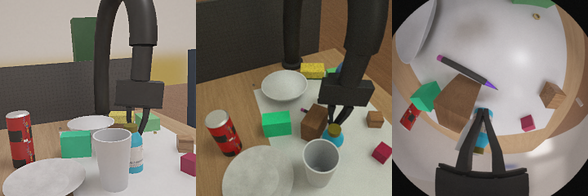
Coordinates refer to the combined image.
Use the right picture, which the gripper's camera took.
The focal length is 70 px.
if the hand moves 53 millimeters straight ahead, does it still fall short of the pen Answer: no
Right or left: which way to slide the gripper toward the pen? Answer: For the pen, it's left.
